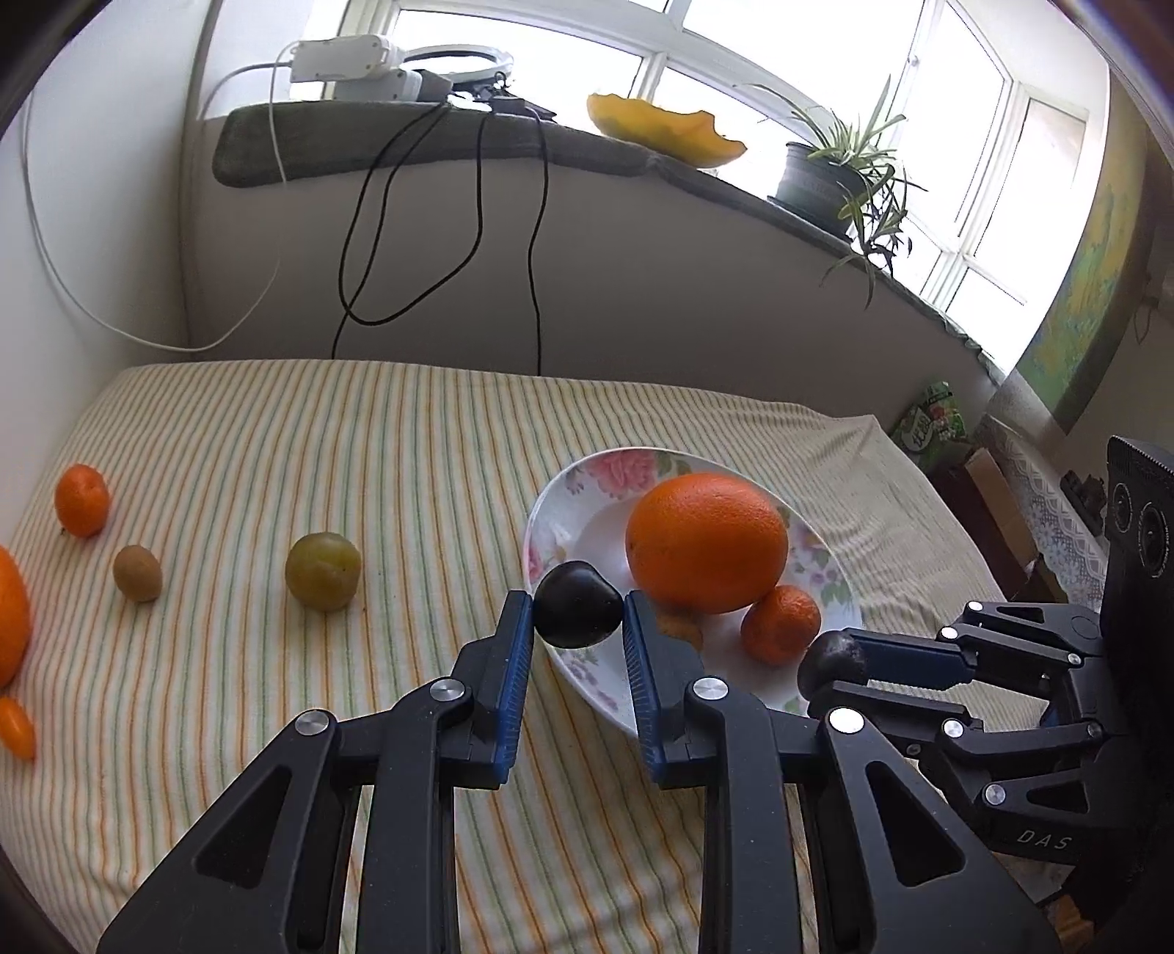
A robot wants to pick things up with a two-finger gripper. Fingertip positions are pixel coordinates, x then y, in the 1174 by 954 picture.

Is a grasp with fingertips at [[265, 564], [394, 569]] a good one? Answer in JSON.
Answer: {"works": true}

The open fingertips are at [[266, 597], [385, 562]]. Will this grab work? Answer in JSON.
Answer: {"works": true}

